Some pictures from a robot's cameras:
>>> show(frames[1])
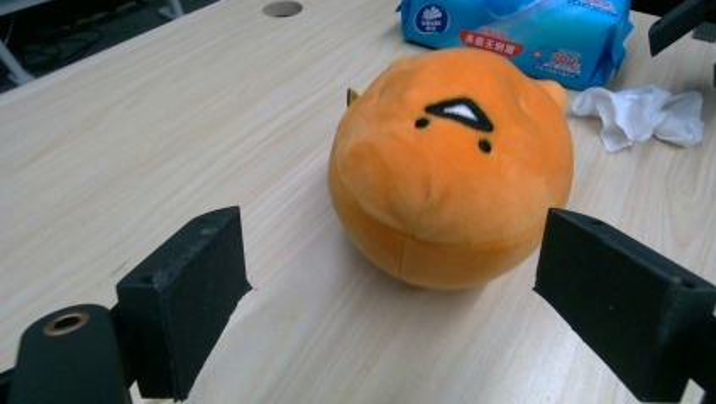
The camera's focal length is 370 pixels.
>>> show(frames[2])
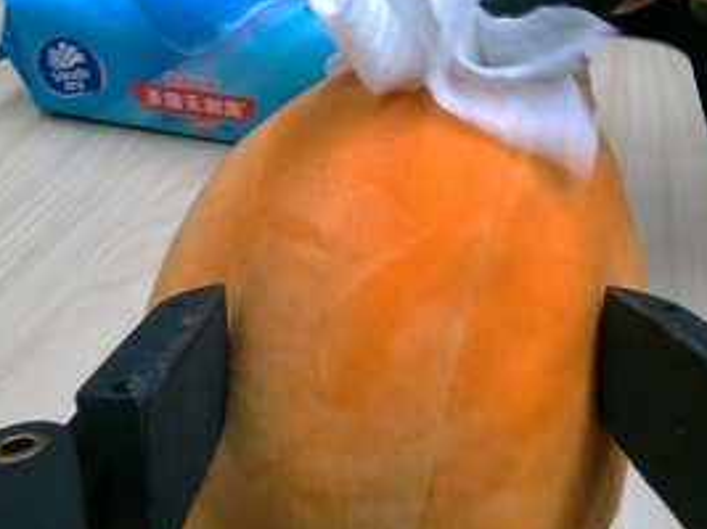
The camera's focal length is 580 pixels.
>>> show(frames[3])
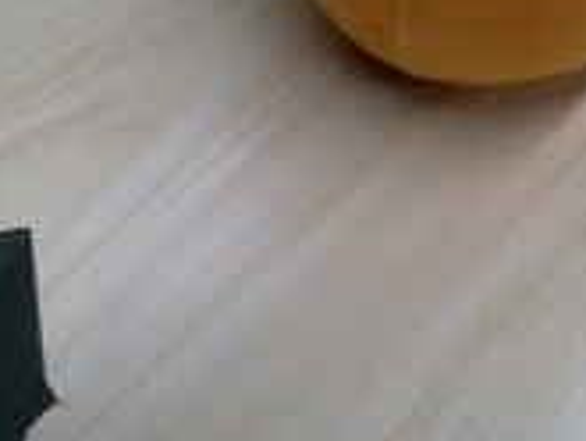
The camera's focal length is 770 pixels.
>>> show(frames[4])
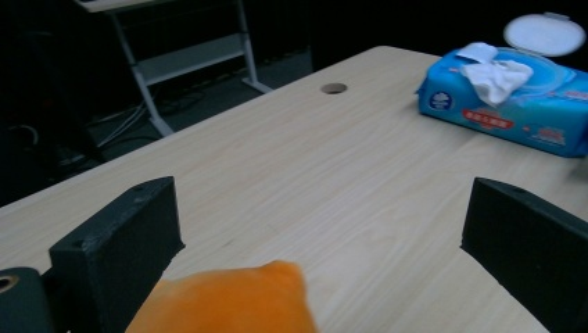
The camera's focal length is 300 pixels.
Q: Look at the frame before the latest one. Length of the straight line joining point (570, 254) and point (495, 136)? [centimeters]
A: 3.9 cm
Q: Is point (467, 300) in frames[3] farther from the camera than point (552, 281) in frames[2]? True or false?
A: true
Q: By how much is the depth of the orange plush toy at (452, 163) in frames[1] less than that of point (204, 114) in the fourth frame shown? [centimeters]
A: 188.4 cm
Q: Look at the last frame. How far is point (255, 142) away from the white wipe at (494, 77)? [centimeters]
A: 31.9 cm
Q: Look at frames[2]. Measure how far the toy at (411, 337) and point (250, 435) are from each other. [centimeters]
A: 2.7 cm
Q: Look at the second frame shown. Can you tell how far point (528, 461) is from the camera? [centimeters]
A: 7.8 cm
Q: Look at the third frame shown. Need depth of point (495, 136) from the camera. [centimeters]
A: 20.8 cm
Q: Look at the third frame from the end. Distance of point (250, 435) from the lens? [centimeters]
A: 8.2 cm
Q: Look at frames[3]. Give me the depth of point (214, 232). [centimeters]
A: 18.3 cm
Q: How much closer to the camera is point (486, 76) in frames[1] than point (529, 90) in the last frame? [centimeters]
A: 19.2 cm
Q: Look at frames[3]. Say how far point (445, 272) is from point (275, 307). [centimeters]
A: 4.1 cm
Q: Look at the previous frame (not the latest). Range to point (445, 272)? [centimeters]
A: 18.1 cm
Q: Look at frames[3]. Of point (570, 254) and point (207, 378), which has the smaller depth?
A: point (207, 378)
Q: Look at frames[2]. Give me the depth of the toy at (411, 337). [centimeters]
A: 7.7 cm
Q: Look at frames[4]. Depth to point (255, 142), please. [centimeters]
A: 44.4 cm
